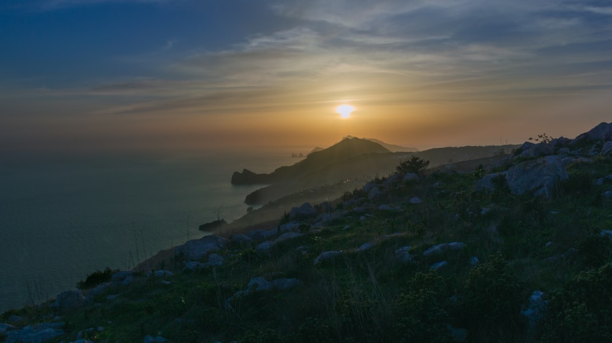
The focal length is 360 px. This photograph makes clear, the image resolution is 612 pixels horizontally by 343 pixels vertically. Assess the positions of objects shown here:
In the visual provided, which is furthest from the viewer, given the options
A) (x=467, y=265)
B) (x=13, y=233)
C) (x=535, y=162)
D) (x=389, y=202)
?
(x=13, y=233)

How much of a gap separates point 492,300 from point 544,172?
817cm

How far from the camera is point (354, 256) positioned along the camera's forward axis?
26.7 ft

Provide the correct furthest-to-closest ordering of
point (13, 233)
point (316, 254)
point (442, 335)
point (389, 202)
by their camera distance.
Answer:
point (13, 233) → point (389, 202) → point (316, 254) → point (442, 335)

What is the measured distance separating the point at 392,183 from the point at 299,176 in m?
46.4

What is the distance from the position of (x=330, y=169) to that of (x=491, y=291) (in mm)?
48251

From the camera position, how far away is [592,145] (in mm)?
17234

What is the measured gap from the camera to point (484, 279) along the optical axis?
16.5 feet

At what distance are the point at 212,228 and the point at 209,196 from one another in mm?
21547

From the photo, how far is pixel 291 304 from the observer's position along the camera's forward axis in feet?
19.9

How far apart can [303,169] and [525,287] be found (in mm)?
63521

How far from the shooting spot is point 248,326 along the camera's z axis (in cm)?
569

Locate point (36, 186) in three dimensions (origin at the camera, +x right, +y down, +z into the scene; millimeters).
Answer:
(-43262, 2357, 58156)

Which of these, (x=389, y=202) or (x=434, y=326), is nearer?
(x=434, y=326)

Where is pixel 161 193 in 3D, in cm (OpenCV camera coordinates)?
(-2099, 321, 5278)

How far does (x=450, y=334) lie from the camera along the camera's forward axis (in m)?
4.54

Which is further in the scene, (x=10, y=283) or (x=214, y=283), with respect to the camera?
(x=10, y=283)

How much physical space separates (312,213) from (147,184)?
177 feet

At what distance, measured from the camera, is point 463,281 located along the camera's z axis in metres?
5.73

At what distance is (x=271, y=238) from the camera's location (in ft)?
41.6

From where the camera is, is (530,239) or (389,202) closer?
(530,239)

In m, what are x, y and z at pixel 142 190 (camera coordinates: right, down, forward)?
(-25.20, 2.93, 56.00)

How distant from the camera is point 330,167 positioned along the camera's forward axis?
5444 cm
